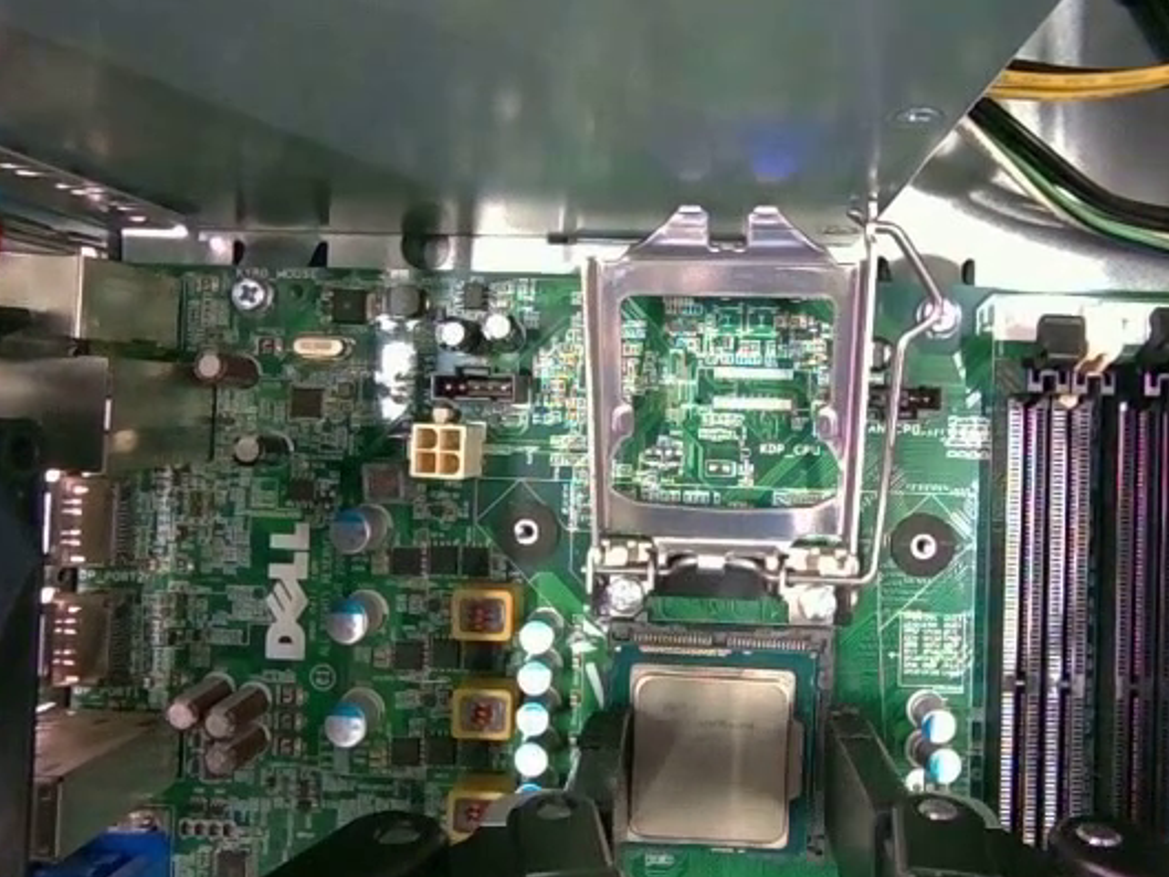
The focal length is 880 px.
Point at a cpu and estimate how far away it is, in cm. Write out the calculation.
Location: (712, 756)
Edge pixels: (710, 844), (718, 668)
Size in pixels = √((718 - 710)² + (844 - 668)²) = 176 px
Physical size ≈ 3.3 cm
Distance from the camera = focal length · physical size / size in pixels = 880 · 3.3 / 176 = 16.5 cm
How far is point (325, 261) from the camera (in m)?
0.176
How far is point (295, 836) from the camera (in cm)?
16.7
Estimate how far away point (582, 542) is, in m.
0.167
